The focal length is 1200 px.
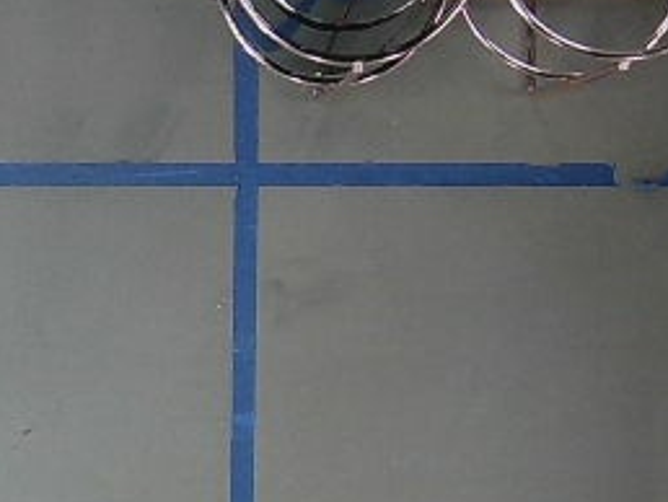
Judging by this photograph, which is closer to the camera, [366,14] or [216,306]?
[366,14]

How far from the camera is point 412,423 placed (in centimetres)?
52.1

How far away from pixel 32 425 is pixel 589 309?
0.243 m

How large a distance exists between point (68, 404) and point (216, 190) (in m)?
0.111

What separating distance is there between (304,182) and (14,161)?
0.122 metres

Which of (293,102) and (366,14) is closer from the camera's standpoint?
(366,14)

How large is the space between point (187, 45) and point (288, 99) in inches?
1.88

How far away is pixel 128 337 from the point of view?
19.96 inches

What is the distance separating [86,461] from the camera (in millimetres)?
506

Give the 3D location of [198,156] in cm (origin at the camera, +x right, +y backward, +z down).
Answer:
(-5.7, -50.8, -4.0)

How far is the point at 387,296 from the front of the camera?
518 mm

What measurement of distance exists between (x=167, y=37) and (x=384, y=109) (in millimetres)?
96

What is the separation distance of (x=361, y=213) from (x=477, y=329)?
71 millimetres

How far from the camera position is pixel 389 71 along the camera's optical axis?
0.512 metres

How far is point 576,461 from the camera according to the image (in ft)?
1.733

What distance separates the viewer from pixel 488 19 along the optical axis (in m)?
0.520

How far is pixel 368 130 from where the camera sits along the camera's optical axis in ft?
1.692

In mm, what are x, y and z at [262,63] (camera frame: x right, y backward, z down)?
(-30, -505, -77)

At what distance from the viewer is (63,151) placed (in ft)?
1.647

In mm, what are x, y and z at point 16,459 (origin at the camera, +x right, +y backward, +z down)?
(-136, -503, 89)

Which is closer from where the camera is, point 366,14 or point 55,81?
point 366,14
